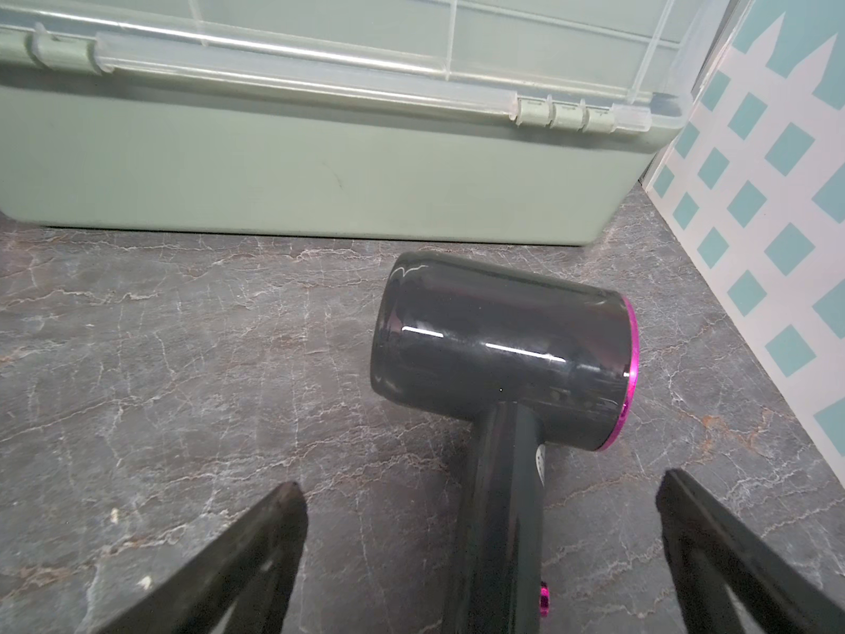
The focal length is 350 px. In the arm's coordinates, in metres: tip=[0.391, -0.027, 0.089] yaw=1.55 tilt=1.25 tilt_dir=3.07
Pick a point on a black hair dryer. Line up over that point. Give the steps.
Black hair dryer: at (503, 348)
Going straight down, the gripper lands at: (447, 572)
Error right in the image ≈ 0.006 m
Error up in the image ≈ 0.042 m
Image right, in the arm's axes = (cos(yaw), sin(yaw)) = (cos(1.55), sin(1.55)) = (0.021, 1.000)
Image up, in the arm's axes = (-sin(yaw), cos(yaw)) = (-1.000, 0.021)
Move = error right × image right + error up × image up = 0.006 × (0.021, 1.000) + 0.042 × (-1.000, 0.021) = (-0.042, 0.007) m
Target = tip + move = (0.391, -0.027) + (-0.042, 0.007) = (0.349, -0.020) m
Distance to move = √((-0.042)² + 0.007²) = 0.043 m
Already lined up (within 0.02 m)? 0.043 ≥ 0.02, so no
